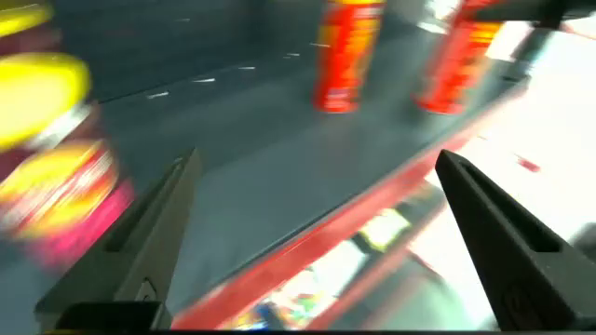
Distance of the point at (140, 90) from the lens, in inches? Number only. 17.7
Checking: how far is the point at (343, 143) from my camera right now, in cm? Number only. 43.0
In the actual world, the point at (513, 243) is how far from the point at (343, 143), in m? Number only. 0.353
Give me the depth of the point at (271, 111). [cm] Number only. 47.2
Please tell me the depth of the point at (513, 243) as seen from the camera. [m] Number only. 0.082
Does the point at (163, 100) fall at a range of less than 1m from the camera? Yes.
